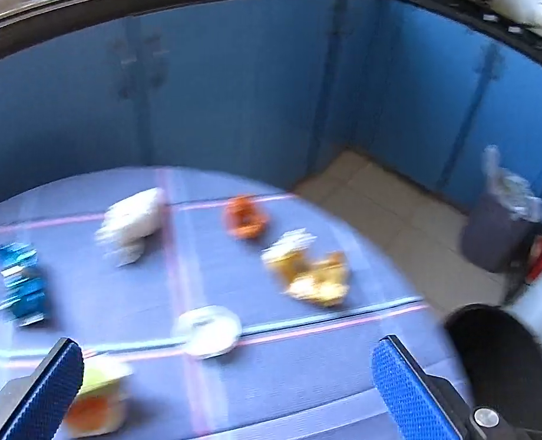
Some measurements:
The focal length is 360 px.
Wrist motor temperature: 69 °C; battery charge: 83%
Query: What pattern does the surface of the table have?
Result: It has thin pale and pinkish lines that cross on a blue-grey background.
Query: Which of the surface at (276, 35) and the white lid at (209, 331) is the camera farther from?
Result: surface at (276, 35)
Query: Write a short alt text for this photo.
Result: A robot gripper faces a table scattered with small crumpled items, with blue cabinets behind it.
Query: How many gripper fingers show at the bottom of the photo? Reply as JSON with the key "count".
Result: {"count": 2}
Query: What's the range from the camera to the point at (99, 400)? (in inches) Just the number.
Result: 7.8
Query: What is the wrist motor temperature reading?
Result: The wrist motor temperature is 69 °C.
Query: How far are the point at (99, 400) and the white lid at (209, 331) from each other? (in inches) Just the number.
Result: 4.0
